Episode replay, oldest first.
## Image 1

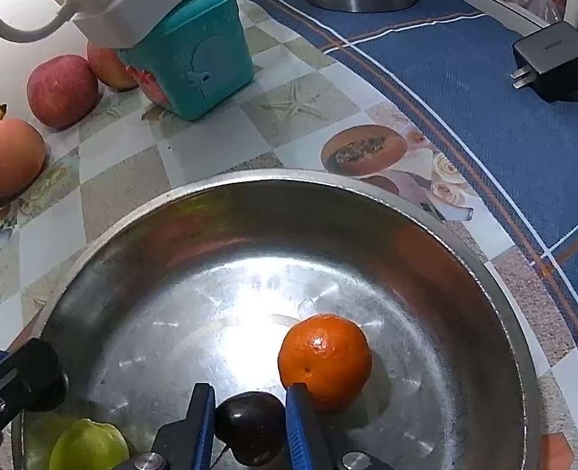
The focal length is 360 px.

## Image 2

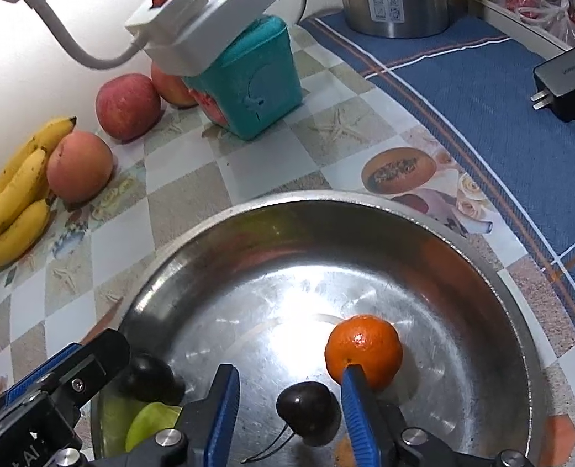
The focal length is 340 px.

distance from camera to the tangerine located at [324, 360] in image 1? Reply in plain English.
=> The distance between the lens and the tangerine located at [324, 360] in image 1 is 12.0 centimetres.
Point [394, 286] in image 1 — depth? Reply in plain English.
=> Point [394, 286] in image 1 is at a depth of 15.6 centimetres.
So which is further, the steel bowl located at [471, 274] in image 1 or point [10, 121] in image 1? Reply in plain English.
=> Of the steel bowl located at [471, 274] in image 1 and point [10, 121] in image 1, the more remote from the camera is point [10, 121] in image 1.
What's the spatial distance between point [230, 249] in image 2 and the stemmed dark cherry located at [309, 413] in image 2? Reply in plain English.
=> The vector from point [230, 249] in image 2 to the stemmed dark cherry located at [309, 413] in image 2 has a length of 10.3 centimetres.
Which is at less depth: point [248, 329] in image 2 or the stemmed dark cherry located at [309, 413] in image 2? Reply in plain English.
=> For point [248, 329] in image 2 versus the stemmed dark cherry located at [309, 413] in image 2, closer to the camera is the stemmed dark cherry located at [309, 413] in image 2.
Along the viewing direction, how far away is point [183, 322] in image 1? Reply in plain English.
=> The camera sees point [183, 322] in image 1 at a depth of 16.9 centimetres.
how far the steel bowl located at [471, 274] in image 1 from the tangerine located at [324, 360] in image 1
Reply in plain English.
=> The direct distance between the steel bowl located at [471, 274] in image 1 and the tangerine located at [324, 360] in image 1 works out to 6.6 centimetres.
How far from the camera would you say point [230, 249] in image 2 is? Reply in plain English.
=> The scene depth at point [230, 249] in image 2 is 19.8 centimetres.
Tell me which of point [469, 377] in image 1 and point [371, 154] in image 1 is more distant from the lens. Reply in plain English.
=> When point [469, 377] in image 1 and point [371, 154] in image 1 are compared by camera distance, the farther is point [371, 154] in image 1.
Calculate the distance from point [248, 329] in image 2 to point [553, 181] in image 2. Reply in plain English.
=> From point [248, 329] in image 2 to point [553, 181] in image 2 it is 23.3 centimetres.
